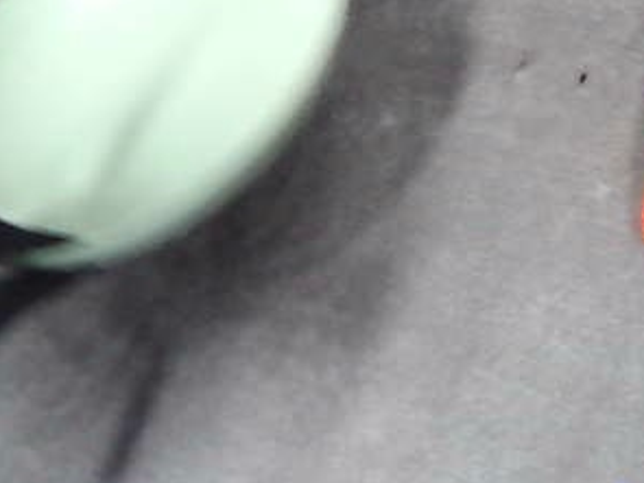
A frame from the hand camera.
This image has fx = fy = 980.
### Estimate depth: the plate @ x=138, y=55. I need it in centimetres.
43.0 centimetres

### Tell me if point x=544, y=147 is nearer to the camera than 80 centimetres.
yes

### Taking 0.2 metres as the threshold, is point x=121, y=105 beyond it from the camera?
yes

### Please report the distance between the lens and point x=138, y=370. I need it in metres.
0.392 metres

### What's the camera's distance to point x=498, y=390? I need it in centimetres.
34.1 centimetres

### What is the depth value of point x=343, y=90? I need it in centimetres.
41.5 centimetres

